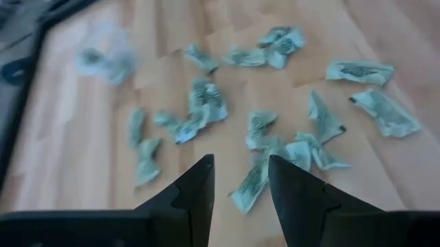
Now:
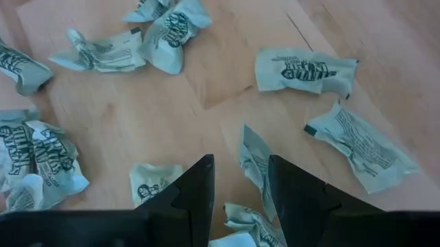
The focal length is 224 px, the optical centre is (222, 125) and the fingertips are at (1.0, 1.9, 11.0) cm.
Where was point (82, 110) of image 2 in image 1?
[230, 82]
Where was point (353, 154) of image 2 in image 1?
[378, 116]
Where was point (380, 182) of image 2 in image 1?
[393, 132]
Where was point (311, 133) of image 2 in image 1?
[353, 102]
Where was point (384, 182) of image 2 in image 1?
[396, 132]
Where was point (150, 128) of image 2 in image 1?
[262, 94]
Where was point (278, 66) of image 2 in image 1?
[340, 67]
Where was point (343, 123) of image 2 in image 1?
[374, 98]
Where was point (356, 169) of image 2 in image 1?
[379, 124]
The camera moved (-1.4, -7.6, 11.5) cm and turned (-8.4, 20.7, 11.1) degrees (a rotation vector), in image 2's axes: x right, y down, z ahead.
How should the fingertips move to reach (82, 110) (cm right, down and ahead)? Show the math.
Match in image 1: (230, 82)
Lens distortion: small
With the camera's turn undone = (230, 82) rotated by (8.4, -20.7, -11.1) degrees = (132, 50)
Disparity in y = 50 − 110 = -60 px
Pixels from centre = 50 − 125 = -75 px
Depth = (focal length × move down − pixels from centre × move ahead) / disparity = (224 × (-7.6) − (-75) × 11.5) / (-60) = (-1702.4 − (-862.5)) / (-60) = -839.9 / (-60) = 14.0 cm
Right of the camera = (x − centre x) × depth / focal length = (82 − 222) × 14.0 / 224 = -8.8 cm
Down from the camera = (y − centre y) × depth / focal length = (110 − 125) × 14.0 / 224 = -0.9 cm
Offset = (right, down, depth) − fingertips = (-8.8, -0.9, 14.0) − (1.0, 1.9, 11.0) = (-9.8, -2.8, 3.0) cm
Between the fingers? no
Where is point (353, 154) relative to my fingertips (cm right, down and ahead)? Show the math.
Match in image 1: (378, 116)
Lens distortion: small
With the camera's turn undone = (378, 116) rotated by (8.4, -20.7, -11.1) degrees = (274, 68)
Disparity in y = 68 − 154 = -86 px
Pixels from centre = 68 − 125 = -57 px
Depth = (focal length × move down − pixels from centre × move ahead) / disparity = (224 × (-7.6) − (-57) × 11.5) / (-86) = (-1702.4 − (-655.5)) / (-86) = -1046.9 / (-86) = 12.2 cm
Right of the camera = (x − centre x) × depth / focal length = (353 − 222) × 12.2 / 224 = 7.1 cm
Down from the camera = (y − centre y) × depth / focal length = (154 − 125) × 12.2 / 224 = 1.6 cm
Offset = (right, down, depth) − fingertips = (7.1, 1.6, 12.2) − (1.0, 1.9, 11.0) = (6.1, -0.3, 1.2) cm
Between the fingers? no
